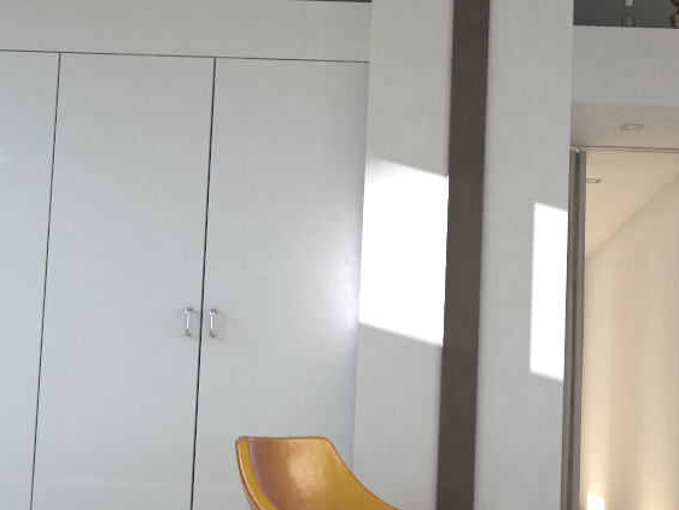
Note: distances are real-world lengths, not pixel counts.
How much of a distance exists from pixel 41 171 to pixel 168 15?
2.72ft

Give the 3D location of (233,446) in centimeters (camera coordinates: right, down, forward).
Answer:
(-42, 77, 427)

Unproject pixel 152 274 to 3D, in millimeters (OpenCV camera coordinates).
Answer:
(-756, 82, 4396)

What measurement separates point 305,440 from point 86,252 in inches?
50.3

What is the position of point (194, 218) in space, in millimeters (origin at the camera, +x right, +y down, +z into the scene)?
(-587, -144, 4420)

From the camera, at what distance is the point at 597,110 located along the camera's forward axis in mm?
5147

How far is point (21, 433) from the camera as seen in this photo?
4.34 metres

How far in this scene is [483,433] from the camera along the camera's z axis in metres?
4.06

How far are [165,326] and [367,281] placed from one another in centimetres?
85

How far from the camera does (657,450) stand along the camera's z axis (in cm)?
654

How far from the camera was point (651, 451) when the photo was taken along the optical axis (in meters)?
6.71

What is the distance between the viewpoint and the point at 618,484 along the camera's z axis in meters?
7.78

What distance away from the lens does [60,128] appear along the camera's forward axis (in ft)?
14.8

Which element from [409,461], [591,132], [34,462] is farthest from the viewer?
[591,132]

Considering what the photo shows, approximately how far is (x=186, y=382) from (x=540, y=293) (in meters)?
1.46

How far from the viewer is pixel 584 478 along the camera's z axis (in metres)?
9.35

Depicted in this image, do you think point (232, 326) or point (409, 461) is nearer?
point (409, 461)

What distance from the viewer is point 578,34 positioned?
5085mm

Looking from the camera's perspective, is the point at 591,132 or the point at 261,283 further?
the point at 591,132

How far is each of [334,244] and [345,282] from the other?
0.54 ft

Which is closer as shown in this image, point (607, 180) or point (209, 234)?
point (209, 234)

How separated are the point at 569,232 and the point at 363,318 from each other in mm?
1997

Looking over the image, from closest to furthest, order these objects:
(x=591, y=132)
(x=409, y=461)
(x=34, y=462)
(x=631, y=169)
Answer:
1. (x=409, y=461)
2. (x=34, y=462)
3. (x=591, y=132)
4. (x=631, y=169)
